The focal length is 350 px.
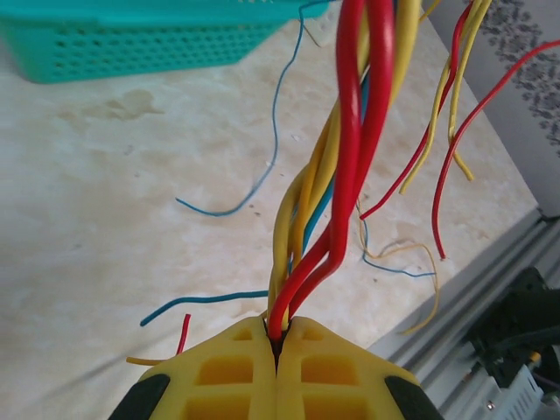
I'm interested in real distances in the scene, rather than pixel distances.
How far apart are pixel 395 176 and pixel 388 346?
0.199 m

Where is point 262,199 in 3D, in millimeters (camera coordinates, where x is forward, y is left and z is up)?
(315, 10, 13)

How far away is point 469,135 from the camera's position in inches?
21.72

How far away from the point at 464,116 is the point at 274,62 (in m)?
0.361

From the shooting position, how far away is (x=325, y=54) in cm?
43.9

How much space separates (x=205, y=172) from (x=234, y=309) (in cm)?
11.6

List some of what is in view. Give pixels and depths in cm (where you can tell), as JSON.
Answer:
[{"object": "teal basket", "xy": [132, 39], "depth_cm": 23.1}, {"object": "single blue wire", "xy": [269, 169]}, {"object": "cables", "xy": [340, 175]}]

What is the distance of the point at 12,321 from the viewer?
0.655 feet

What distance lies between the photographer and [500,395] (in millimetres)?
373

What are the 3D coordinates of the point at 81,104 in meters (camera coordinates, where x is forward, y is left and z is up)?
(0.264, 0.149, 0.084)

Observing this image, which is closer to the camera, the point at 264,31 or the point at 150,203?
the point at 150,203

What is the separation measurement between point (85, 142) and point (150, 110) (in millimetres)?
61

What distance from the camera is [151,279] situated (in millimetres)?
245

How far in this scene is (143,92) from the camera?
29.4 centimetres

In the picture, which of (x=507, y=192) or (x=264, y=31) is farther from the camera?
(x=507, y=192)

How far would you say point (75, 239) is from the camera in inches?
9.08

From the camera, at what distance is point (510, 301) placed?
42.4cm

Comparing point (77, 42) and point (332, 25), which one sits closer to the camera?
point (77, 42)
